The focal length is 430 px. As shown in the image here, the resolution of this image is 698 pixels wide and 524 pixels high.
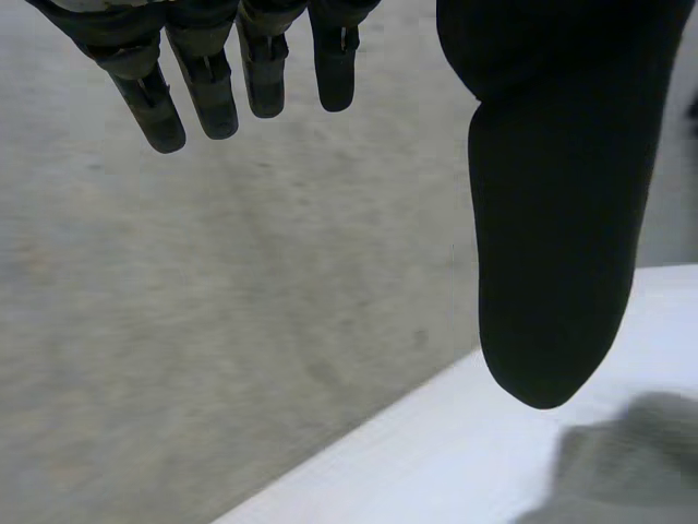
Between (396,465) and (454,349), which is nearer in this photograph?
(396,465)

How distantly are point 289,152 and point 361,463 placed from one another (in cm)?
47.0

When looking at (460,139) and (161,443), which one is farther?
(460,139)

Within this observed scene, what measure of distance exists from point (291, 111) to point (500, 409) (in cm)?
54.6

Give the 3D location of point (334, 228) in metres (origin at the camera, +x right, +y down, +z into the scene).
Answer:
(-0.025, -0.059, 0.688)

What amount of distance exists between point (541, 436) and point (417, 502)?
7.00 inches

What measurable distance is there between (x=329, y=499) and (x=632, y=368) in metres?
0.448

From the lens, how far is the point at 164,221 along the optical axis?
58.5cm

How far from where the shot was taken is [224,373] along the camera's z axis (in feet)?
1.963

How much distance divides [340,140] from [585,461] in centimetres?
56.0

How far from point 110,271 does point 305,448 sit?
1.213 ft

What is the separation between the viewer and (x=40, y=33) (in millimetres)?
547

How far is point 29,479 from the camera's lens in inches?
19.65

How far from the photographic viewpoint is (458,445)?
0.565 metres

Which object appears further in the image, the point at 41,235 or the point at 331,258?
the point at 331,258

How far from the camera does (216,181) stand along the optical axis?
0.619 meters

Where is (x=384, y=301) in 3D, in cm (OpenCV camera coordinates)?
(5.7, 6.0, 71.3)

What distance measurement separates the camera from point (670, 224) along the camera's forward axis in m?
1.061

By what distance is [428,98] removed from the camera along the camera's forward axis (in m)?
0.790

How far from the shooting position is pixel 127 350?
1.810ft

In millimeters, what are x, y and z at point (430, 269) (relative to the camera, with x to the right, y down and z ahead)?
(141, 6, 756)
